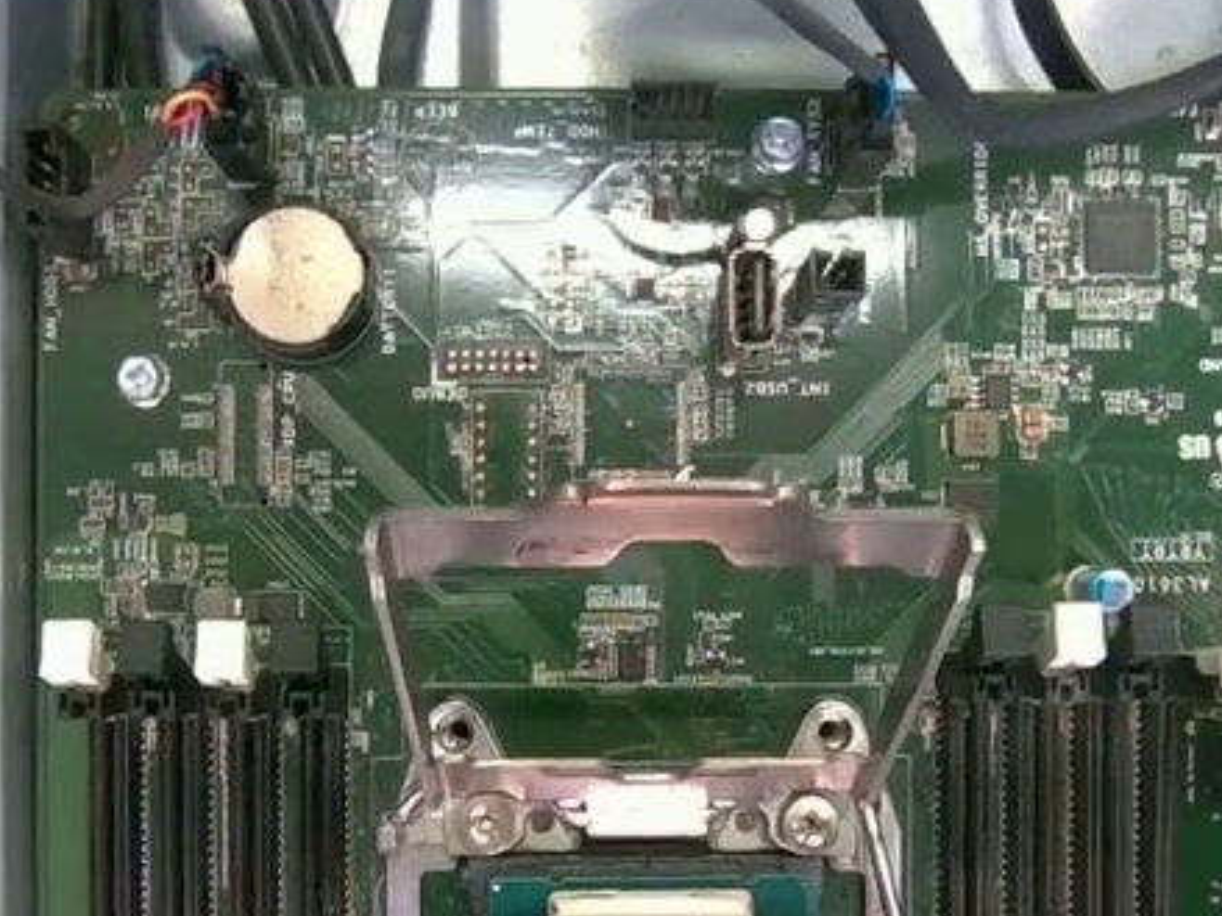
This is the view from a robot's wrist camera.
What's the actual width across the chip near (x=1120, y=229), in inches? 0.4
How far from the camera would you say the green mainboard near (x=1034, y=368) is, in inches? 6.5
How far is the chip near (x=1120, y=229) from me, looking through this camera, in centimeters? 16.5
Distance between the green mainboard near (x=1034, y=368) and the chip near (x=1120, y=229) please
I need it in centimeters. 2.5
